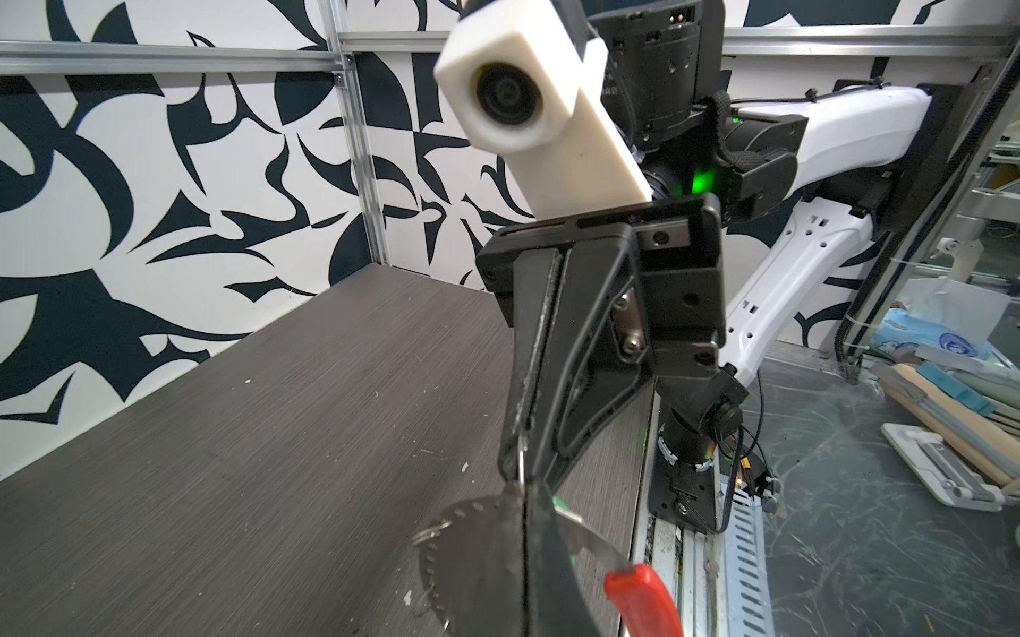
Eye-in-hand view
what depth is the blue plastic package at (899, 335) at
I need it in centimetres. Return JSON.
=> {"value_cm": 60.3}
